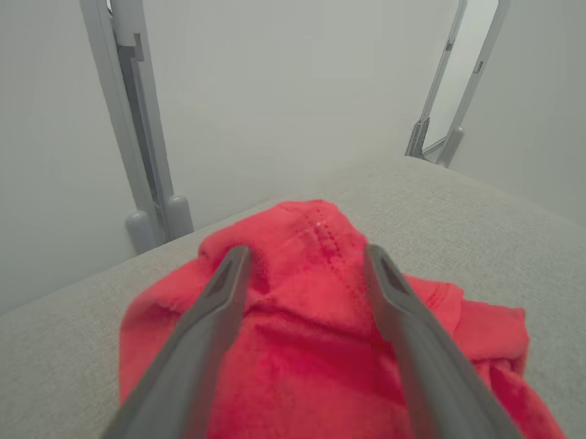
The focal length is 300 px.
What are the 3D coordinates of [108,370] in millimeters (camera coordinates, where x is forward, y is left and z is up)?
(187, 115, -94)

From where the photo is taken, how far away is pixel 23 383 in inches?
7.02

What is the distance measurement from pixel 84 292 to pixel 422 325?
0.27m

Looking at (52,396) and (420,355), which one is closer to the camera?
(420,355)

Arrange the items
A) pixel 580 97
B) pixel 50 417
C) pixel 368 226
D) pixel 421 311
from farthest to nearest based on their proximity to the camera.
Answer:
pixel 580 97 → pixel 368 226 → pixel 50 417 → pixel 421 311

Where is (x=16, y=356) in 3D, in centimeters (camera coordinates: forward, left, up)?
(19.3, 17.9, -8.9)

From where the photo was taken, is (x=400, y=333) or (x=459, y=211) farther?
(x=459, y=211)

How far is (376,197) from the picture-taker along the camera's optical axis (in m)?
0.40

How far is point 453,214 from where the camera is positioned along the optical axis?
38.0 cm

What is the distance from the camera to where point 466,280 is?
276 millimetres

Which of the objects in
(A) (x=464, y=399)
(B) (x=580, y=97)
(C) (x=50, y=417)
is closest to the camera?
(A) (x=464, y=399)

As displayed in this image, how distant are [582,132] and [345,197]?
24.22 inches

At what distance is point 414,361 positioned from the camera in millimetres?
63

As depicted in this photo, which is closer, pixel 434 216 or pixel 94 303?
pixel 94 303

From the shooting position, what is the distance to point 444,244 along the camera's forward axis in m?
0.32

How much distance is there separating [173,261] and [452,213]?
13.44 inches

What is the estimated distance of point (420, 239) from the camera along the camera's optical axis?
0.32 metres

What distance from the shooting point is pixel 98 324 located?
21.6cm

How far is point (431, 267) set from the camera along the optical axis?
0.939 ft

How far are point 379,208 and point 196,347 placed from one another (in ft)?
1.10

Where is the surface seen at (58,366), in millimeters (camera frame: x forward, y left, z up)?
(188, 148, -93)

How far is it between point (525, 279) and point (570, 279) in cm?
6.4

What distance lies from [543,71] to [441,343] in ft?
2.69
